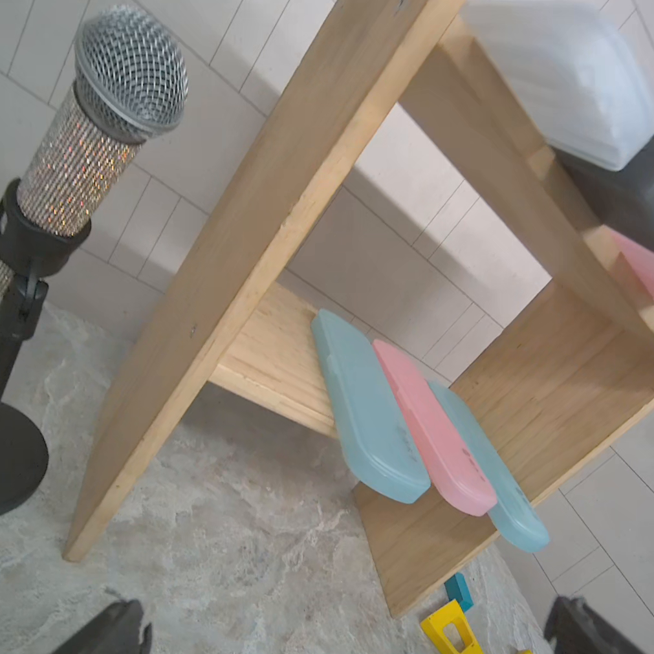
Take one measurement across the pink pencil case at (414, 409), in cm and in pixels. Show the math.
True size ≈ 19.5 cm
Edges: (373, 342), (480, 515)
Apparent size = √((480 - 373)² + (515 - 342)²) = 203 px
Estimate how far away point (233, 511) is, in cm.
47.6
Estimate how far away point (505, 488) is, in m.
0.426
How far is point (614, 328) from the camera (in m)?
0.458
